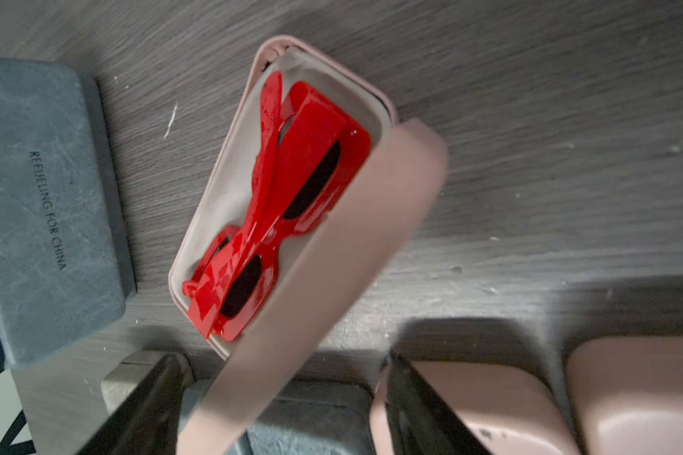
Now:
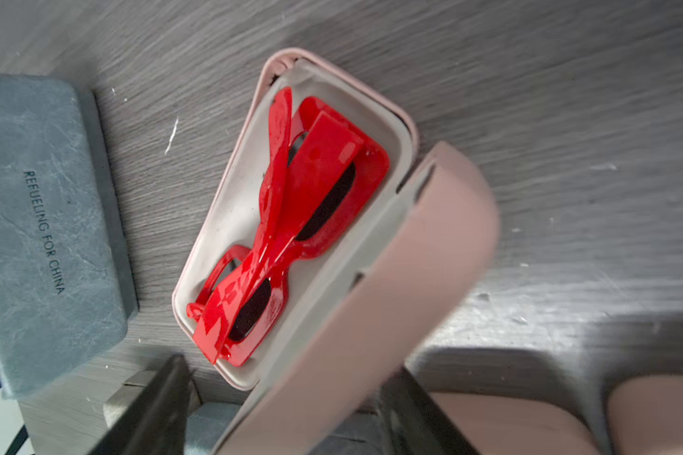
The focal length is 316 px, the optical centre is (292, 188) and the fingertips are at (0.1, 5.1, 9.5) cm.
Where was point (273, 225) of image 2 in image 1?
[263, 203]
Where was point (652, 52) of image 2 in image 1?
[604, 40]
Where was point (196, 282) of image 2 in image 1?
[191, 262]
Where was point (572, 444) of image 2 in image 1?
[534, 401]
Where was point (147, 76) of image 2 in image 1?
[148, 64]
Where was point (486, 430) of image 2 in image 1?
[458, 392]
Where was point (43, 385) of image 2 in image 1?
[45, 356]
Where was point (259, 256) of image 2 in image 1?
[249, 233]
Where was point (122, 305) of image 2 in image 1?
[121, 284]
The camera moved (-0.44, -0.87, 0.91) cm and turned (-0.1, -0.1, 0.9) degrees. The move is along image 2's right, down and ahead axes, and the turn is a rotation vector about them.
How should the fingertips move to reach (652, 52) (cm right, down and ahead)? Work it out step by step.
Match in image 1: (604, 40)
Lens distortion: small
Corrected for the turn = (604, 40) rotated by (0.1, 0.1, -0.9) degrees = (603, 34)
Disparity in x = 603 - 652 = -49 px
Pixels from centre = 603 - 292 = 311 px
Depth = (focal length * move right - pixels from centre * move ahead) / disparity = (316 * (-0.44) - 311 * 0.91) / (-49) = (-139.04 - 283.01) / (-49) = -422.05 / (-49) = 8.6 cm
Right of the camera ≈ 9.9 cm
Down from the camera ≈ -3.5 cm
Offset = (right, down, depth) - fingertips = (9.9, -3.5, 8.6) - (0.1, 5.1, 9.5) = (9.8, -8.6, -0.9) cm
Would the fingertips close on that exact spot? no
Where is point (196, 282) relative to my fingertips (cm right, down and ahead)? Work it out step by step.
Match in image 1: (191, 262)
Lens distortion: small, but non-square pixels can throw off triangulation
Estimated depth ≈ 18.7 cm
Right of the camera ≈ -5.7 cm
Down from the camera ≈ 5.2 cm
Offset = (right, down, depth) - fingertips = (-5.7, 5.2, 18.7) - (0.1, 5.1, 9.5) = (-5.8, 0.1, 9.2) cm
Would the fingertips close on that exact spot? no
